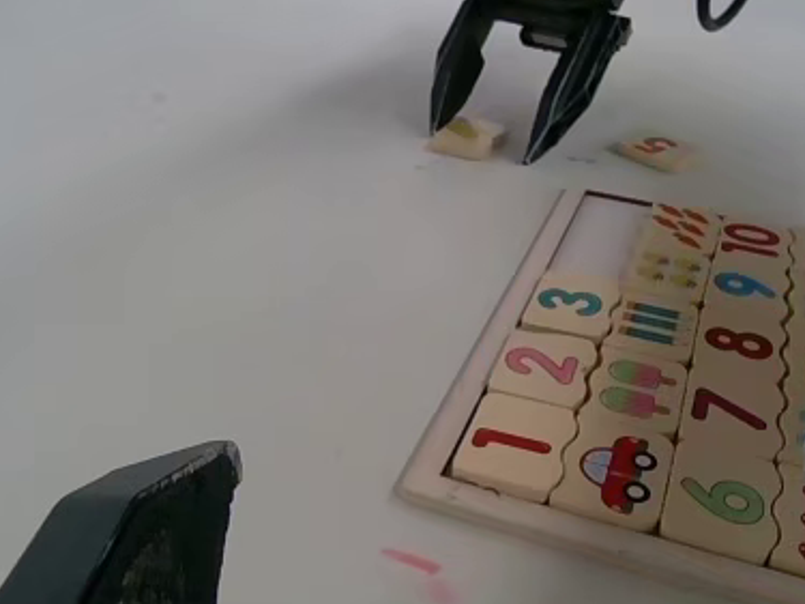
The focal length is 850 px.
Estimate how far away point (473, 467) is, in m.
0.226
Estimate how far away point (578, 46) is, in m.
0.386
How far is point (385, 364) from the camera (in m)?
0.264
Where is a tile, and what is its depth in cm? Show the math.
Pixel: (511, 448)
Endpoints: (467, 431), (562, 459)
Span in the image = √((562 − 467)² + (459 − 431)²) = 99 px
Real span ≈ 2.7 cm
Distance = focal length × real span ÷ span in the image = 850 × 2.7 ÷ 99 = 23.2 cm
